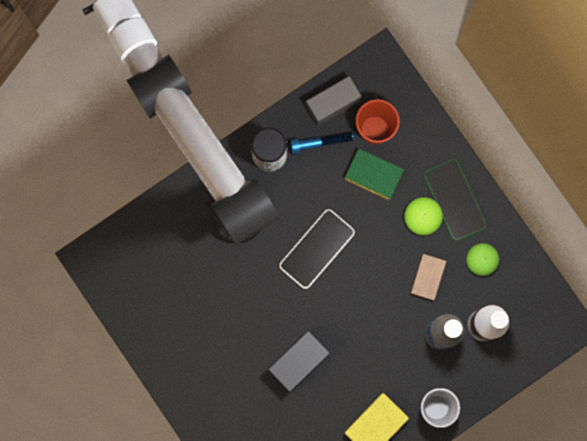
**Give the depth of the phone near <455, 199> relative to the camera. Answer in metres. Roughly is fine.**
3.0 meters

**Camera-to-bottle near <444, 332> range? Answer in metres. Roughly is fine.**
2.8 meters

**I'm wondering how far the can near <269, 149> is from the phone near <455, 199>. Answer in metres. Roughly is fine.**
0.4 meters

